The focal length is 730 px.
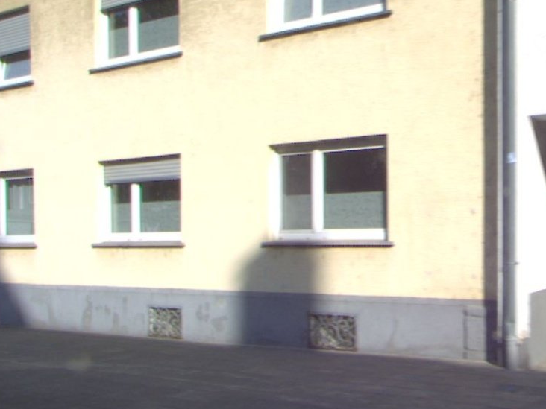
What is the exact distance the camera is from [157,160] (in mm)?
12145

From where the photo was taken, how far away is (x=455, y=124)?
8.40 metres

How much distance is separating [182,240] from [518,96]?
587cm

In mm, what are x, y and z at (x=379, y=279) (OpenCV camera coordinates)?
(1319, 894, 9076)

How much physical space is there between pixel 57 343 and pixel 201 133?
11.7 ft

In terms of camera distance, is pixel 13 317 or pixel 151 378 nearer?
pixel 151 378

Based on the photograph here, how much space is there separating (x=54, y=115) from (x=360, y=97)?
6.48 metres

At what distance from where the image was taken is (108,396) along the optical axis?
7.46 m

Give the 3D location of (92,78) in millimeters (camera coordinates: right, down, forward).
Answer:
(-2820, -1947, 13134)

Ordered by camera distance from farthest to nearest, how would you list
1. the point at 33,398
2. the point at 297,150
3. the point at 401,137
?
the point at 297,150
the point at 401,137
the point at 33,398

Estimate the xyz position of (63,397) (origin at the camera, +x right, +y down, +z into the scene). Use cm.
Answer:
(-192, 177, 748)

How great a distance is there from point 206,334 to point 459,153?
15.8 feet

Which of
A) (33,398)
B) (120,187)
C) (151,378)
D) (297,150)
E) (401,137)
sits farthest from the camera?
(120,187)

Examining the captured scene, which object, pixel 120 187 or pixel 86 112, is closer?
pixel 86 112

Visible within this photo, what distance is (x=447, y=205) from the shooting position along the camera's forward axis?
8.46 meters

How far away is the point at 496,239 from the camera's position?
800 cm

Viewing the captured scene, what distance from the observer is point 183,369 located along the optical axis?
8.71 meters

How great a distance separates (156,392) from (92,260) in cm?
587

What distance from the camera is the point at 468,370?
24.7 feet

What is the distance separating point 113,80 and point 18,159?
292cm

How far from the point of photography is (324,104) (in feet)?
31.9

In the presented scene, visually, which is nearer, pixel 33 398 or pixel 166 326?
pixel 33 398

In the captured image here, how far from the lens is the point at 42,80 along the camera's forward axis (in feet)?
46.3
